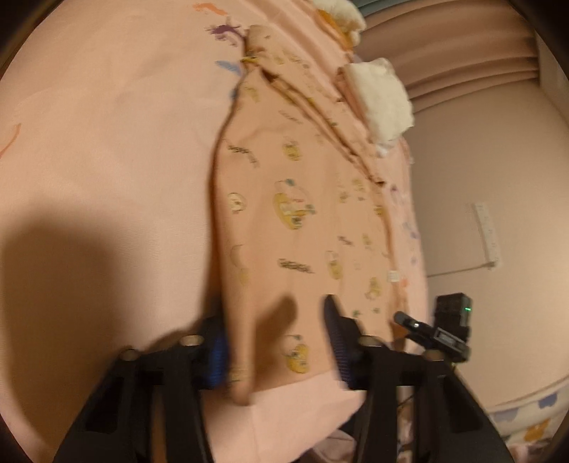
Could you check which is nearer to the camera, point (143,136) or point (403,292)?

point (143,136)

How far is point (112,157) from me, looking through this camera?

7.1 cm

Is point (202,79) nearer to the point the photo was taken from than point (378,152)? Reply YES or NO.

YES

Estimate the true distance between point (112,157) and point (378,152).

64.5 cm

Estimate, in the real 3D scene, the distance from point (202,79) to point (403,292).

42.8 cm

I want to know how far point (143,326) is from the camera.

6.9 cm

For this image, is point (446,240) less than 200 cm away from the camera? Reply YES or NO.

YES

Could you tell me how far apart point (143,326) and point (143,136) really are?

9.1 cm

